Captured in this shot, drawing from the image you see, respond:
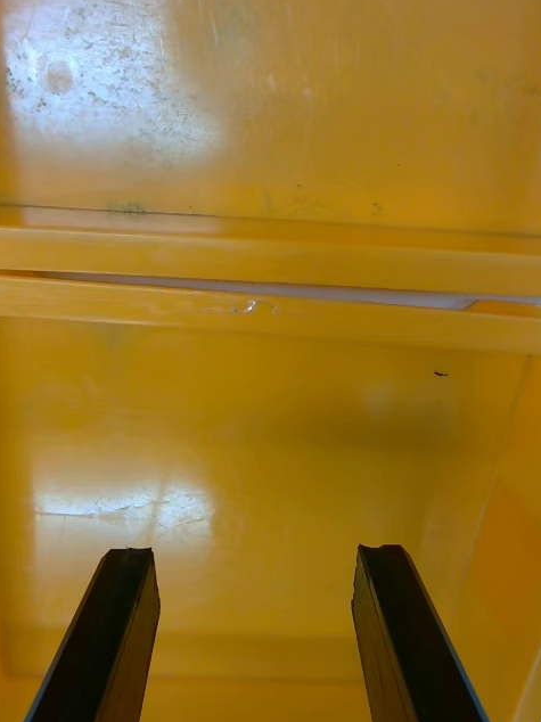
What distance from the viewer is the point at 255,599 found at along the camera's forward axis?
0.963ft

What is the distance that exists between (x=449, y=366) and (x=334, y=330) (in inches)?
4.23

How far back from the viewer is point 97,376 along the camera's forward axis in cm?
23.6

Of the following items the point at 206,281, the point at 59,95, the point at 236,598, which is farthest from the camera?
the point at 236,598

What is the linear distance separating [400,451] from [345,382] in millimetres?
56

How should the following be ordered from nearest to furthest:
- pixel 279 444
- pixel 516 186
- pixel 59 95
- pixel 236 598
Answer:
pixel 59 95 → pixel 516 186 → pixel 279 444 → pixel 236 598

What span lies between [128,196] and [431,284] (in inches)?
5.59

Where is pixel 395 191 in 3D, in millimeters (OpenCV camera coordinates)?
(60, -81, 213)

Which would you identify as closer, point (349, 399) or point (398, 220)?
point (398, 220)

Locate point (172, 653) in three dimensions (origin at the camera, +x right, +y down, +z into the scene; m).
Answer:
(-0.067, 0.200, 0.306)

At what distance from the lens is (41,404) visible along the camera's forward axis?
24.0cm

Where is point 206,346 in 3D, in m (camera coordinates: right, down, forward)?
(-0.033, -0.007, 0.233)

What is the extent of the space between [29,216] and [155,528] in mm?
187

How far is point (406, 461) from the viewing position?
26.4 centimetres

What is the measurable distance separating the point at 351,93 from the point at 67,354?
0.187 metres

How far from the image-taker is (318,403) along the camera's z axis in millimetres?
248

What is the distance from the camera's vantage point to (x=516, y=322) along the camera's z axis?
0.556 ft

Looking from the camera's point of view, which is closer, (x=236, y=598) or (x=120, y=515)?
(x=120, y=515)

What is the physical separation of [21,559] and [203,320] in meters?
0.220

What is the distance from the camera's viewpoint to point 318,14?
18.7 cm

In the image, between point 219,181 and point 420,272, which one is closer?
point 420,272

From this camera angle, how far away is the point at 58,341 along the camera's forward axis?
22.8 cm

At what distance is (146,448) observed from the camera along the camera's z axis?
0.252m
